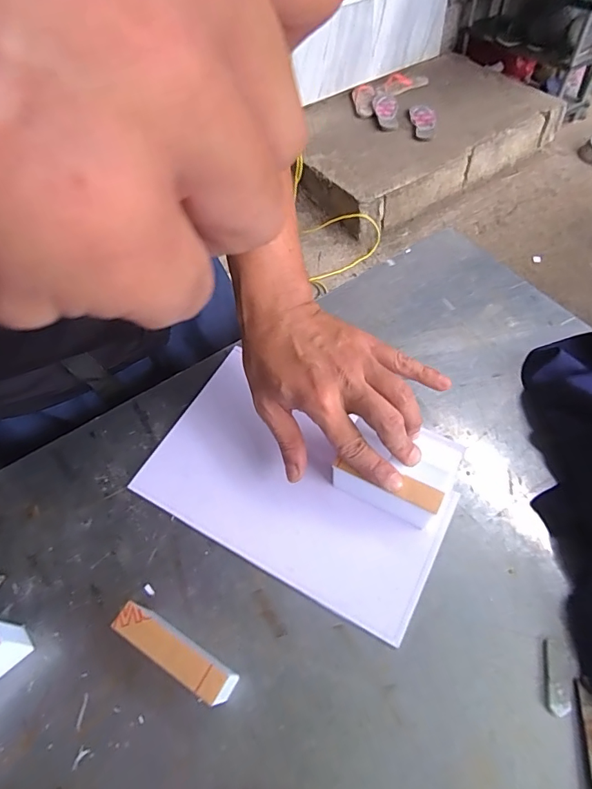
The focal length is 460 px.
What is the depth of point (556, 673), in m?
0.297
